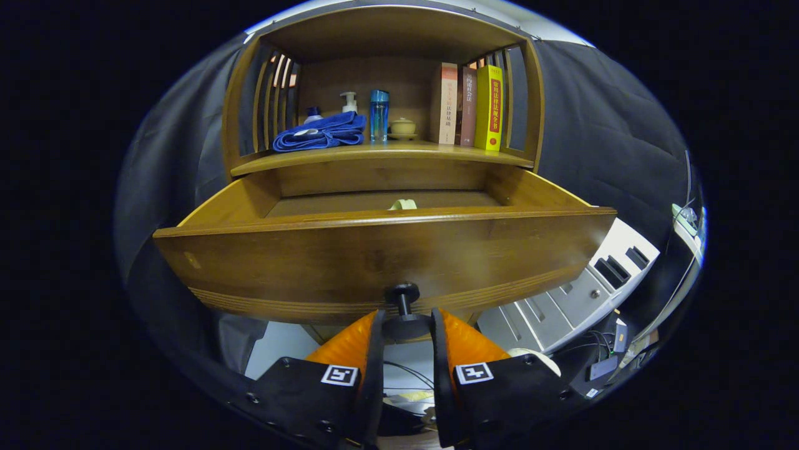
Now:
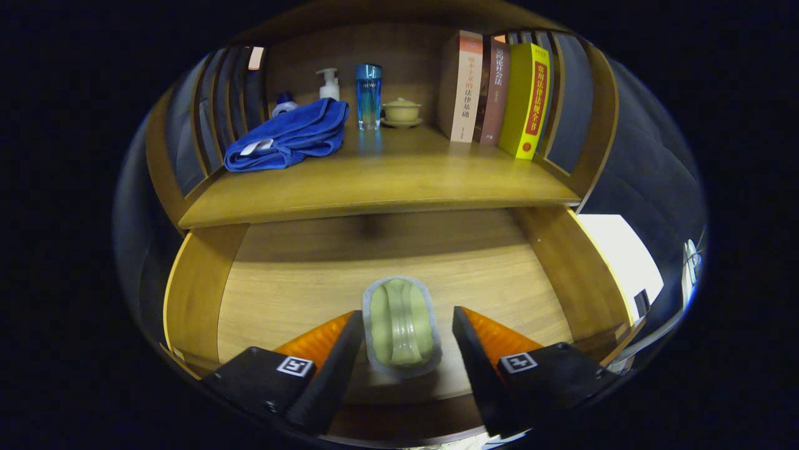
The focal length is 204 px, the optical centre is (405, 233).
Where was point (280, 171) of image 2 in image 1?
[322, 150]
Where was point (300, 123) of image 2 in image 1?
[337, 122]
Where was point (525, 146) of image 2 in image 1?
[492, 141]
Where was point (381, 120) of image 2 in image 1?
[387, 134]
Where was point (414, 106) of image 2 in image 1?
[411, 122]
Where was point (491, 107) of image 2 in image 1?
[466, 118]
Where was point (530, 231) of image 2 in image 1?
[506, 199]
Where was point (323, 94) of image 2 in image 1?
[345, 111]
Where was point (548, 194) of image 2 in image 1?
[506, 158]
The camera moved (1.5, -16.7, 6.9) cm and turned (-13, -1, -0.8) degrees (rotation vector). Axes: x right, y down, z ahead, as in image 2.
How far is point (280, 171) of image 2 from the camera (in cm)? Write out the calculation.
Match in image 1: (322, 150)
Lens distortion: too large to triangulate
Depth ≈ 22.5 cm
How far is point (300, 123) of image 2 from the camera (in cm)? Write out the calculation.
Match in image 1: (337, 122)
Lens distortion: too large to triangulate
Depth ≈ 21.9 cm
